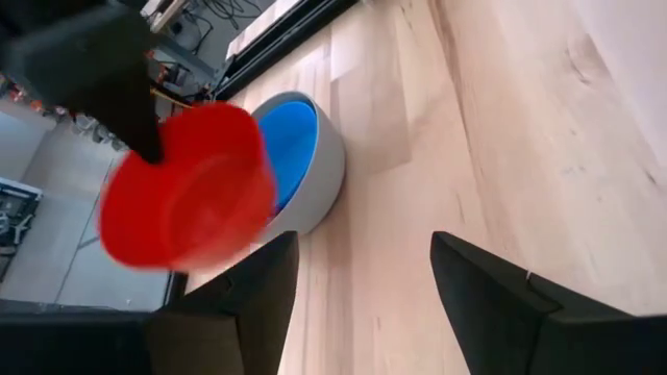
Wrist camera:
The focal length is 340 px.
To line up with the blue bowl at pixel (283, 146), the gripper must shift left.
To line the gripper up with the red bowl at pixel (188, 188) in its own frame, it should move 122 millimetres left and 29 millimetres down.
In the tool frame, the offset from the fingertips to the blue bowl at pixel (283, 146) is 68 millimetres left, 25 millimetres down and 268 millimetres forward.
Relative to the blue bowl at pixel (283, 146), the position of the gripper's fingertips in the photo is lower.
